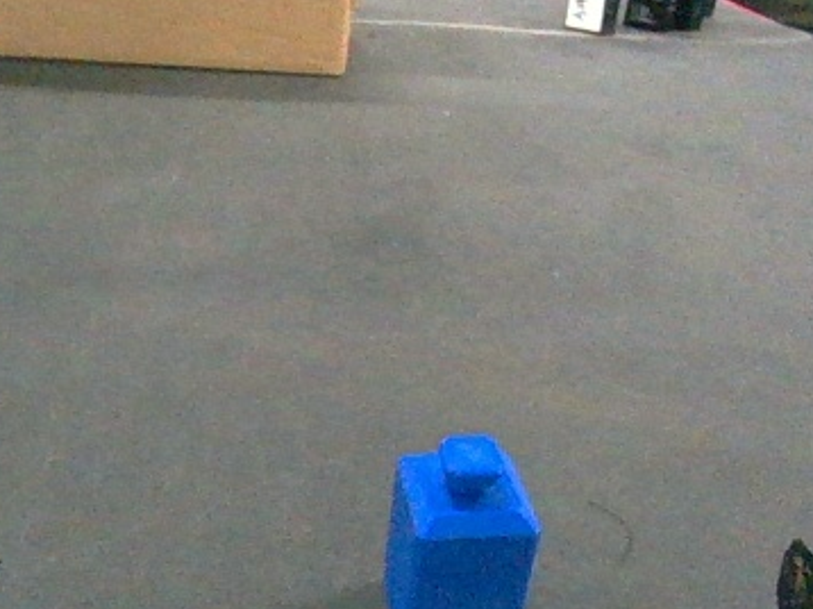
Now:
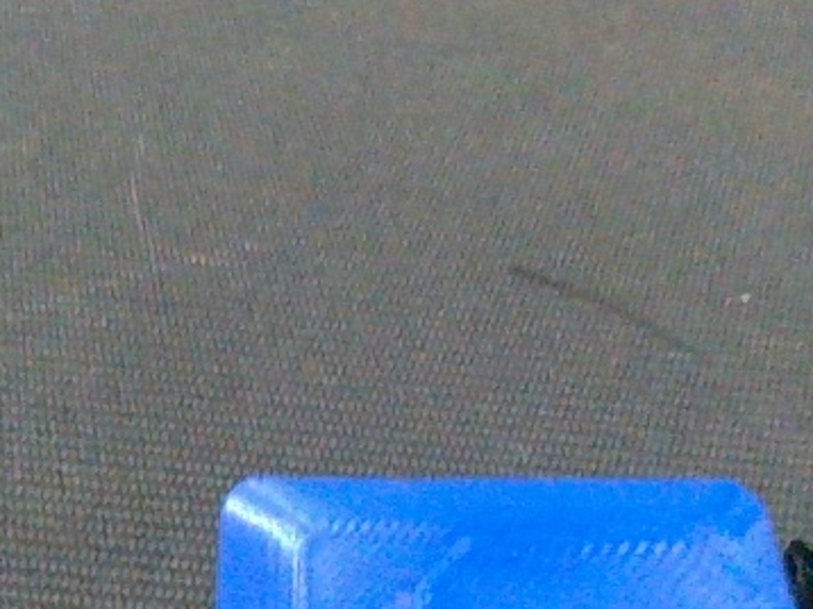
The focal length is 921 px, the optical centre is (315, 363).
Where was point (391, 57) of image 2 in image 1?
[393, 389]
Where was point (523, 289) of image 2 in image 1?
hidden
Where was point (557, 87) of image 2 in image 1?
[462, 398]
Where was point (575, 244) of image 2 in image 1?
hidden
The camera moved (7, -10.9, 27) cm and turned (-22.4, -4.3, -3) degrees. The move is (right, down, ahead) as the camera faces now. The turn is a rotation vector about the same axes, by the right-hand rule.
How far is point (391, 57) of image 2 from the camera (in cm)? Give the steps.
Match in image 1: (393, 389)
Lens distortion: small
Corrected for the turn = (393, 389) rotated by (22.4, 4.3, 3) degrees = (480, 18)
Parallax in x = 480 − 391 = 89 px
Pixels from centre = 480 − 315 = 165 px
Depth = (focal length × move right − pixels from centre × move ahead) ÷ parallax = (921 × 7 − 165 × 27) ÷ 89 = (6447 − 4455) ÷ 89 = 1992 ÷ 89 = 22.4 cm
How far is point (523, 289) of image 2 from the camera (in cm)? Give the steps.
Match in image 1: hidden, so can't triangulate
Depth by eye ≈ 17.7 cm
